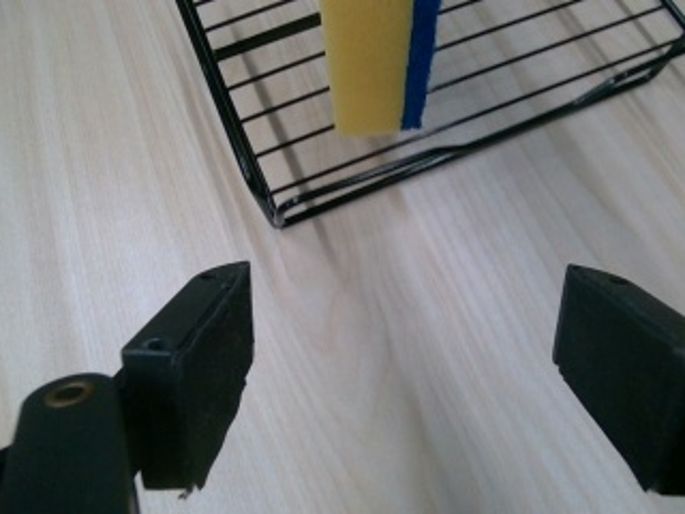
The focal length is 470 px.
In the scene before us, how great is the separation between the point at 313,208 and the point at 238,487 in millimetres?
116

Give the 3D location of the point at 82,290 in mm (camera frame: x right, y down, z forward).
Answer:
(-114, 15, 208)

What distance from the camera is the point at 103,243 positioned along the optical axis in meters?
0.215

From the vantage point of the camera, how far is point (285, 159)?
222mm

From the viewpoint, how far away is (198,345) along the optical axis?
73 mm

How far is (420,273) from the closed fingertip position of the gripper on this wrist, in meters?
0.090

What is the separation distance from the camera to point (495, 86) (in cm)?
22.9

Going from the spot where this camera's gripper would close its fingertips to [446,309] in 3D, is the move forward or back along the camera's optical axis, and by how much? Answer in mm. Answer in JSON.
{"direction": "forward", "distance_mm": 82}

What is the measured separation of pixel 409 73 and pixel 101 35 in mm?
199

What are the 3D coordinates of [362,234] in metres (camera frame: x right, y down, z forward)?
(0.009, -0.010, 0.207)

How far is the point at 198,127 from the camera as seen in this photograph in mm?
232

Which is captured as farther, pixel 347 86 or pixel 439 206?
pixel 439 206

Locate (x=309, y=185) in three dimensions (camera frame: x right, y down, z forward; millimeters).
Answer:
(-15, -33, 217)

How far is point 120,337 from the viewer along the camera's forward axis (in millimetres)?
199

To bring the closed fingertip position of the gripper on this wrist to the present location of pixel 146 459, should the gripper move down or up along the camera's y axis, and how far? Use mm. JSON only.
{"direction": "down", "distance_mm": 24}

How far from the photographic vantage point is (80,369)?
19.6 cm

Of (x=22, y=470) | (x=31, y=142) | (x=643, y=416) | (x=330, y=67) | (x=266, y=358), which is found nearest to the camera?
(x=22, y=470)

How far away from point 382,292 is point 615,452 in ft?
0.353

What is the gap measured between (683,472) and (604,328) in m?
0.025

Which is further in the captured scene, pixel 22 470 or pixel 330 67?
pixel 330 67

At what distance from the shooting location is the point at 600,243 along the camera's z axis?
0.654 ft

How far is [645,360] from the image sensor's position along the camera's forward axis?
72 mm

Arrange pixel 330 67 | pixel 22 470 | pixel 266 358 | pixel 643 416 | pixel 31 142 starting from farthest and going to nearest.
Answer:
pixel 31 142, pixel 266 358, pixel 330 67, pixel 643 416, pixel 22 470

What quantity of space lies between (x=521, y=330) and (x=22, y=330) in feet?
0.693

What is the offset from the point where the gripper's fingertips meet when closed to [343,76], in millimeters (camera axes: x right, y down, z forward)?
(-12, -64, 35)

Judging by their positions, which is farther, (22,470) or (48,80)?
(48,80)

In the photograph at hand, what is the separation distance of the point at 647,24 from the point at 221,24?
0.743 feet
